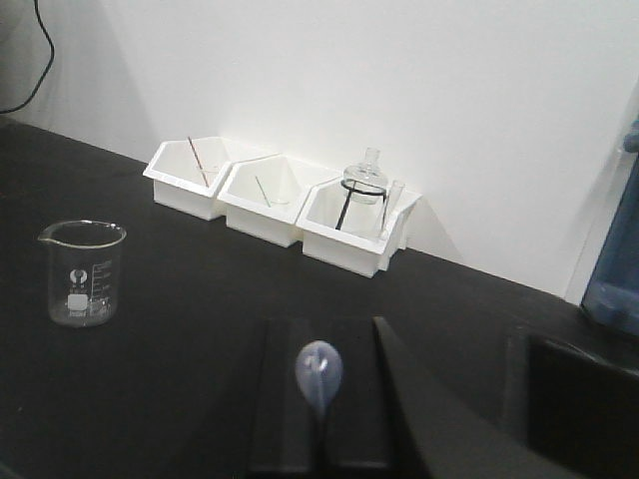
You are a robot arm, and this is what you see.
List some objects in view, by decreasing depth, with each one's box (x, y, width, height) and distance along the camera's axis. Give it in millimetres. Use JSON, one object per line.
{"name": "clear glass tube", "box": [373, 180, 32, 59], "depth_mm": 972}
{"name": "white plastic bin", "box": [219, 155, 122, 92], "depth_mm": 971}
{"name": "white plastic bin", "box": [144, 137, 129, 83], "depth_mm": 905}
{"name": "black ring stand", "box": [335, 180, 51, 51], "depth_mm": 845}
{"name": "clear glass flask", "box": [343, 148, 45, 57], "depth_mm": 842}
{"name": "white plastic bin", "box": [297, 180, 124, 97], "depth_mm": 787}
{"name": "glass beaker", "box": [38, 220, 89, 107], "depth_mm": 507}

